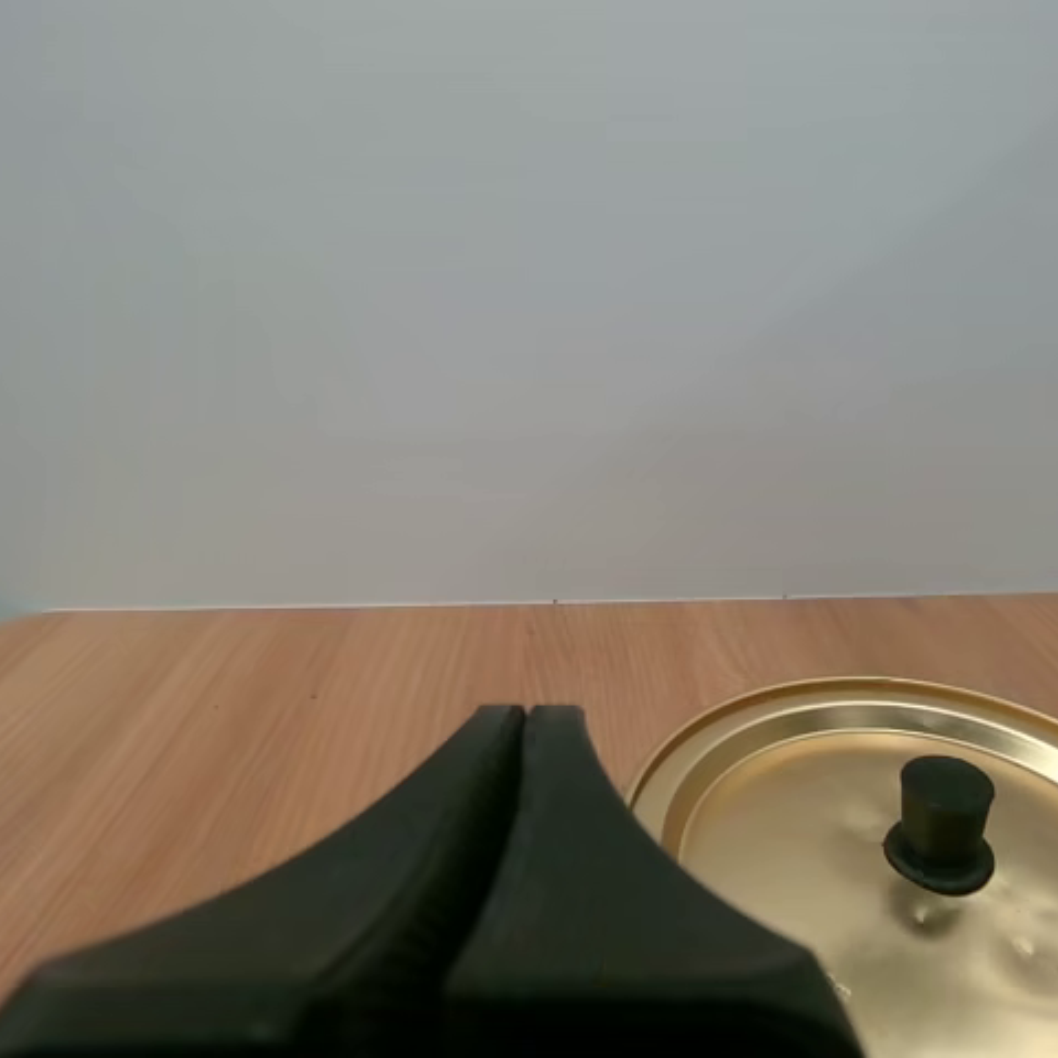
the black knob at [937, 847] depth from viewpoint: 21.3 cm
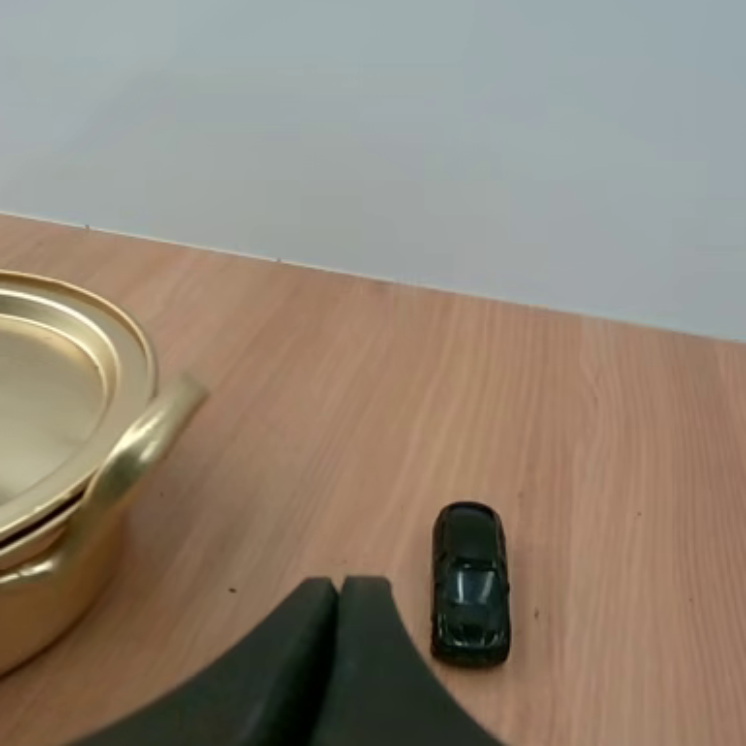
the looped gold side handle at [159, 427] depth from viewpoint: 20.3 cm
